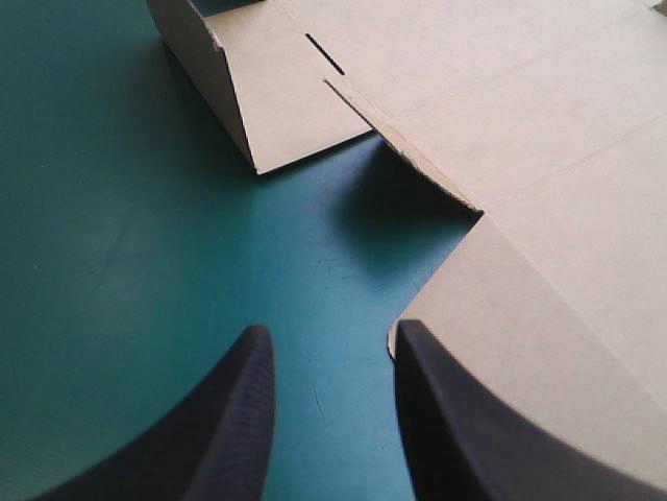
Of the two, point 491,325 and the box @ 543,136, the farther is the box @ 543,136.
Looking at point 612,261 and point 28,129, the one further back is point 28,129.
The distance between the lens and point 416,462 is 100 millimetres.
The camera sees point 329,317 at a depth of 284 millimetres.
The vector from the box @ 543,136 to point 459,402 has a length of 315 millimetres.
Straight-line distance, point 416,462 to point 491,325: 193 millimetres.
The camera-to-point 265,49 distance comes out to 411 millimetres.
